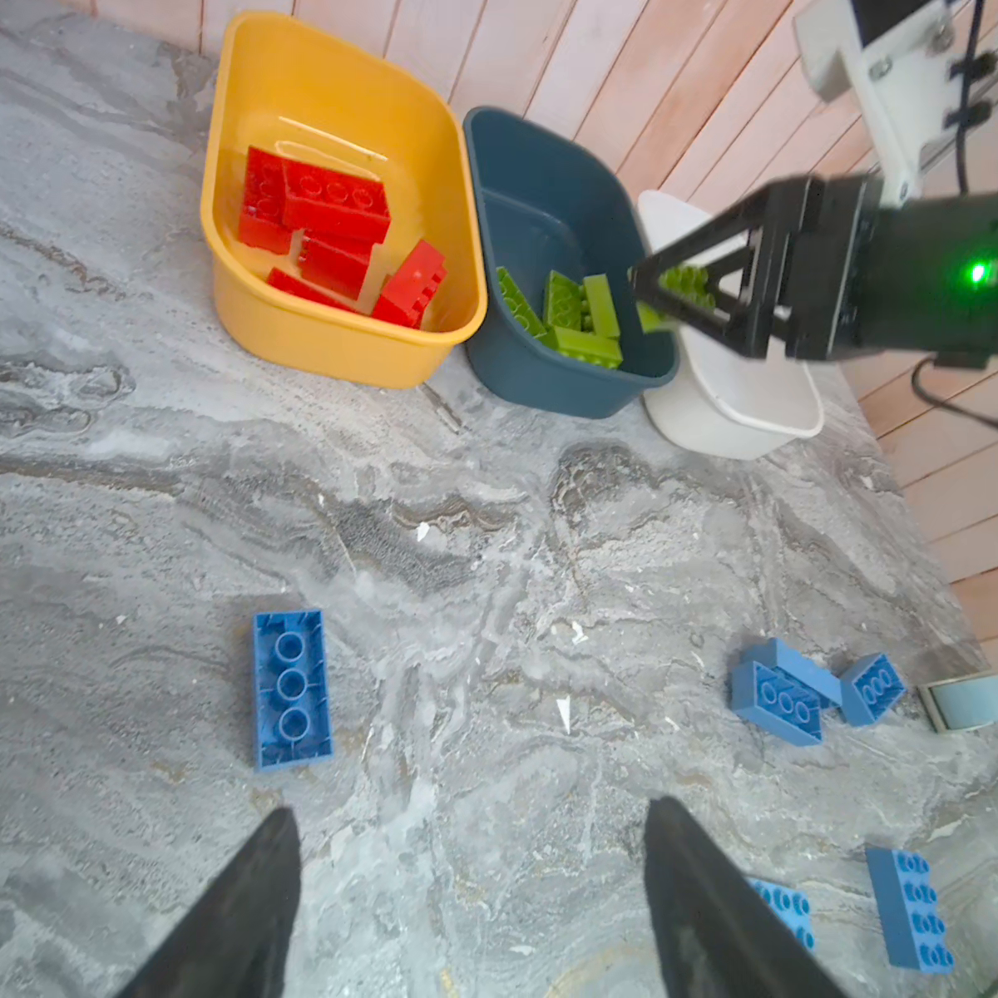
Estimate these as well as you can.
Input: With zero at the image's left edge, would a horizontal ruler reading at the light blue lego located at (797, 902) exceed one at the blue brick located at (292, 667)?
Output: yes
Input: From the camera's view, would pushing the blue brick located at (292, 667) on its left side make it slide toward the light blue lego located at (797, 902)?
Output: yes
